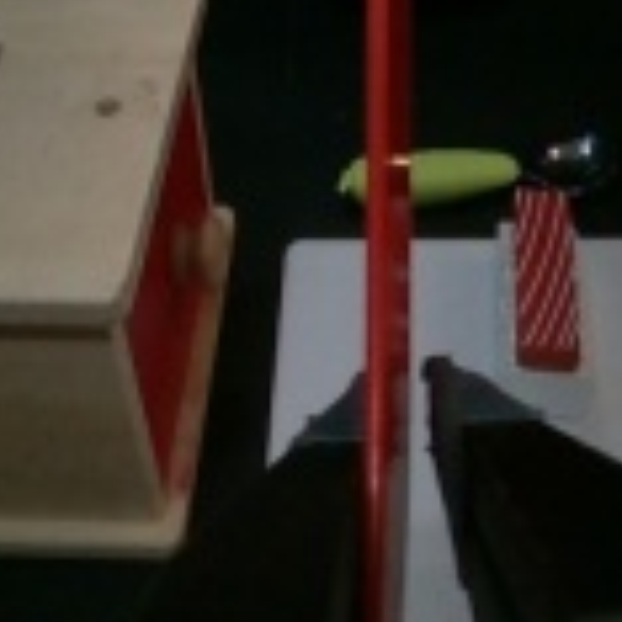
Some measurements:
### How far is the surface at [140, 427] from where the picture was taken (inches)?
12 inches.

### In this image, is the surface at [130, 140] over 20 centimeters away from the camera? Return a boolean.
True

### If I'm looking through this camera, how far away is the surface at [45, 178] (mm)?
281 millimeters.

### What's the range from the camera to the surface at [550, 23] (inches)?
20 inches.

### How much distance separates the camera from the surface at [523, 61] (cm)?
49 centimeters.

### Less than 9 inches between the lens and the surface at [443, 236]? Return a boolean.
False

